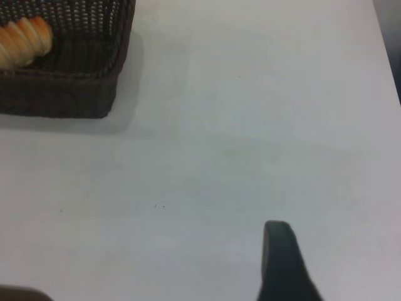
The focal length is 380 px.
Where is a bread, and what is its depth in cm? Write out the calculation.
Location: (26, 41)
Endpoints: (26, 17), (26, 65)
Apparent span = 65 - 17 = 48 px
Real span ≈ 5.9 cm
Depth = focal length * real span / apparent span = 380 * 5.9 / 48 = 46.7 cm
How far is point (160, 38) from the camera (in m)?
0.594
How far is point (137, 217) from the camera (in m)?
0.445
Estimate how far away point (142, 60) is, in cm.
56.8
